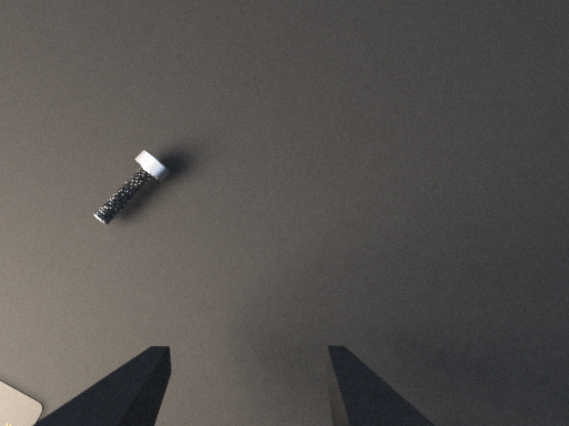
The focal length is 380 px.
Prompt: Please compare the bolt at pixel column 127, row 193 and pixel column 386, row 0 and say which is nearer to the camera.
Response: the bolt at pixel column 127, row 193

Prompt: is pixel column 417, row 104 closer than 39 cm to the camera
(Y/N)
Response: Y

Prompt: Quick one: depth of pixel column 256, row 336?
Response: 16.9 cm

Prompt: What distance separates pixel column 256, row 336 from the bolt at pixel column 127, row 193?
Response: 8.6 cm

